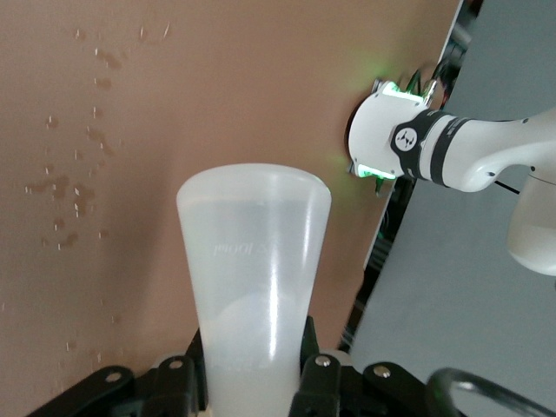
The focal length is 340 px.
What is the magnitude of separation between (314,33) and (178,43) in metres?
0.22

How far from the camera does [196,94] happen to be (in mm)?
423

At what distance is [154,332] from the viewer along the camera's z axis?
1.732 ft

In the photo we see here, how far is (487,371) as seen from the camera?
1207mm

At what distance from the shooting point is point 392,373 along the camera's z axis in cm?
10.6

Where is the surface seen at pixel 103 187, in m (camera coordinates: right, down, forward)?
(-0.208, -0.027, 0.395)

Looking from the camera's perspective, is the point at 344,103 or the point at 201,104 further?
the point at 344,103

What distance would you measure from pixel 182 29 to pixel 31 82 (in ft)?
0.54

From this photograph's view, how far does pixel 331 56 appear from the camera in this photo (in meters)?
0.54

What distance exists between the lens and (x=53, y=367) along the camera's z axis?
442mm

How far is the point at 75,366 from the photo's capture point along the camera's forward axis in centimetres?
46.1

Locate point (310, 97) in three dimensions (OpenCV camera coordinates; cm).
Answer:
(5.0, -18.3, 54.6)

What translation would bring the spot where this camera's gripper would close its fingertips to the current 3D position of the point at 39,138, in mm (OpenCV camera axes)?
(-233, -132, 174)

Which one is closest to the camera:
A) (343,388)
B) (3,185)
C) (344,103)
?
(343,388)

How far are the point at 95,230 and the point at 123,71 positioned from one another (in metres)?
0.19

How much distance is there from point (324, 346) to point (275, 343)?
877 mm

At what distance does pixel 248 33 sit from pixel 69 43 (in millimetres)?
210

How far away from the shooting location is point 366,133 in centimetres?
60.3

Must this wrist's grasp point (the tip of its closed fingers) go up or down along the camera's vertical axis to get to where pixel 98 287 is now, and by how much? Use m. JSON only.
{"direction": "down", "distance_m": 0.043}

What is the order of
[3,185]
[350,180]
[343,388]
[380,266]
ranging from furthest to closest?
[380,266]
[350,180]
[3,185]
[343,388]

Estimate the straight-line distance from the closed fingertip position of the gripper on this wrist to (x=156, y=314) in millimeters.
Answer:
411

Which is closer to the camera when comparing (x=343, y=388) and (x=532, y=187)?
(x=343, y=388)

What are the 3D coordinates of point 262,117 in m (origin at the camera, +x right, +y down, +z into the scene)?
(-0.026, -0.137, 0.501)

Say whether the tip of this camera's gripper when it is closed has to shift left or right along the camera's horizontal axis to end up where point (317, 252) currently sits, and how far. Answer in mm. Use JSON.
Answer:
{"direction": "right", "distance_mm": 26}

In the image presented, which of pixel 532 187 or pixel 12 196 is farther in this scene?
pixel 532 187

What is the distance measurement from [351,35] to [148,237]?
0.45 m

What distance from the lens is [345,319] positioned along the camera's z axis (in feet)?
3.08
